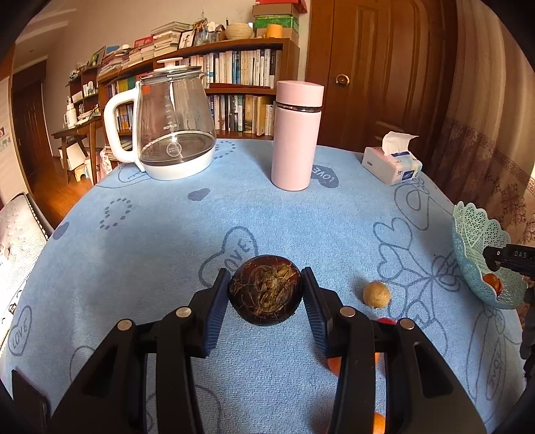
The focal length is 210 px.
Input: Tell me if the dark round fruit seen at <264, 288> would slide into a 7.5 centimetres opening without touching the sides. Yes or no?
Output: yes
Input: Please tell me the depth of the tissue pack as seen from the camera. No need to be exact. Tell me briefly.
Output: 33 centimetres.
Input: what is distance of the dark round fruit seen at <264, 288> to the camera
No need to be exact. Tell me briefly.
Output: Somewhere near 10 centimetres.
